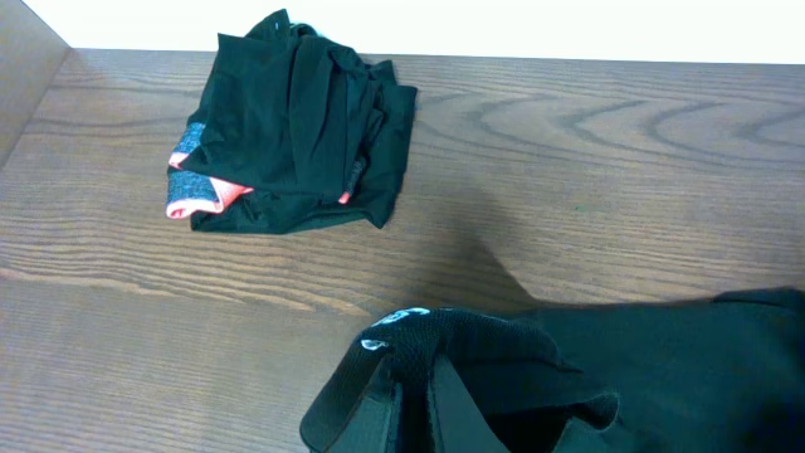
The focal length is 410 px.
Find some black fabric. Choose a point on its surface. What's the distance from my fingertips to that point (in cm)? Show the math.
Where the fingertips would meet: pixel (401, 371), depth ≈ 9.5 cm
Black fabric: pixel (306, 112), depth ≈ 39.1 cm
Forward = object depth - fingertip depth = 39.1 - 9.5 = 29.6 cm
Right of the fingertips ≈ -9.4 cm
Down from the fingertips ≈ -14.3 cm
Straight-line distance = √(forward² + right² + down²) = √(29.6² + (-9.4)² + (-14.3)²) = 34.2 cm
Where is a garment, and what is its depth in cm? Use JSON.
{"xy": [630, 378], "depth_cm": 36.2}
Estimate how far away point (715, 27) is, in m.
0.459
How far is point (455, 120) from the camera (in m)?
0.503
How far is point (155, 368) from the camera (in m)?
0.415
